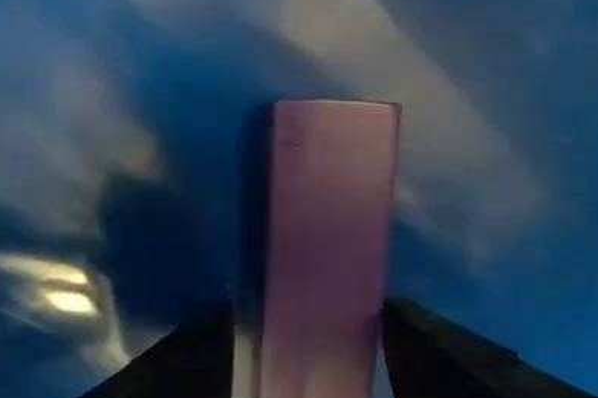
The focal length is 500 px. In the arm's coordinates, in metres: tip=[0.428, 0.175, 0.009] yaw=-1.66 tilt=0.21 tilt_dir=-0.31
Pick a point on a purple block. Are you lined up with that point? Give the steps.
Purple block: pixel (329, 231)
Where the gripper would land: (315, 321)
Offset right in the image ≈ 0.001 m
Offset up in the image ≈ 0.022 m
Image right, in the arm's axes = (cos(yaw), sin(yaw)) = (cos(-1.66), sin(-1.66)) = (-0.089, -0.996)
Image up, in the arm's axes = (-sin(yaw), cos(yaw)) = (0.996, -0.089)
Move = offset right × image right + offset up × image up = 0.001 × (-0.089, -0.996) + 0.022 × (0.996, -0.089) = (0.022, -0.003) m
Target = tip + move = (0.428, 0.175) + (0.022, -0.003) = (0.450, 0.172) m
Length of the move = √(0.022² + (-0.003)²) = 0.022 m
Lined up (within 0.02 m)? 0.022 ≥ 0.02, so no
